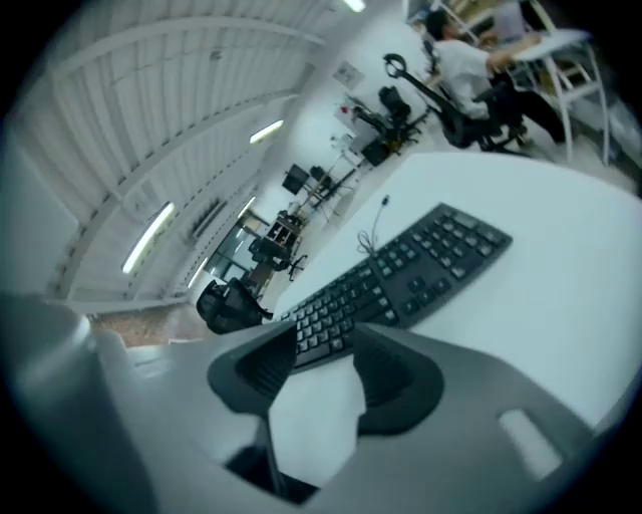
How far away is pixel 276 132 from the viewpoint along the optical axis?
153.59 inches

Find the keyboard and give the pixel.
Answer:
(402, 282)

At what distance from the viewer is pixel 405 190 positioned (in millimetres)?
322

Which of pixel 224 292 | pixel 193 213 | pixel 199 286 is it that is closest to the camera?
pixel 224 292

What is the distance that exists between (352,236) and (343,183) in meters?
4.529

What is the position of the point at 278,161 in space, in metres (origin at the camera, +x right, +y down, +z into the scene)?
(-1.590, -3.169, 4.715)

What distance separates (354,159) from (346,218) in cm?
236.0

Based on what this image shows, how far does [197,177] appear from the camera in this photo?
234.4 centimetres

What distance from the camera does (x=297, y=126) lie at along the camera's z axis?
3596mm

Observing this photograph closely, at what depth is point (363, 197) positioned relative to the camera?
8.512 feet

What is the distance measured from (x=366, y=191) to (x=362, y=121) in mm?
1671

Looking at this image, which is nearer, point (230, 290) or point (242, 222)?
point (230, 290)

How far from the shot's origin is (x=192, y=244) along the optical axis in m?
3.430

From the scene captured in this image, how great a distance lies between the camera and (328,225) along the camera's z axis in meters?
3.295

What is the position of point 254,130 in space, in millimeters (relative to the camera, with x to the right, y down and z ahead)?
(-1760, -3082, 3020)

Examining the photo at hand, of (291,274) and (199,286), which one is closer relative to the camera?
(291,274)

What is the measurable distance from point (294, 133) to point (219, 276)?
510.8 cm

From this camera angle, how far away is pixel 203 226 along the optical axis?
340.7cm
